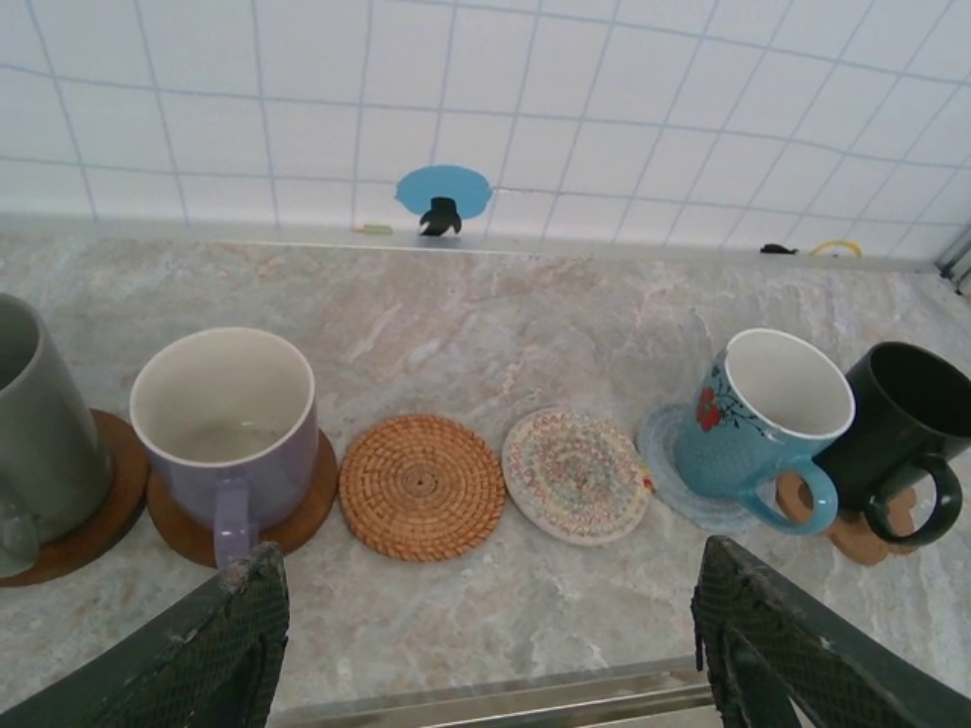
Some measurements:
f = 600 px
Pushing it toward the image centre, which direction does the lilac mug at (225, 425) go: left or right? right
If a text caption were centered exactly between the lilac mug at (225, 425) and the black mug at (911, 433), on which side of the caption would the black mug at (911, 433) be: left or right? right
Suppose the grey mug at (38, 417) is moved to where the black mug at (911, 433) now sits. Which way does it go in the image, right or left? right
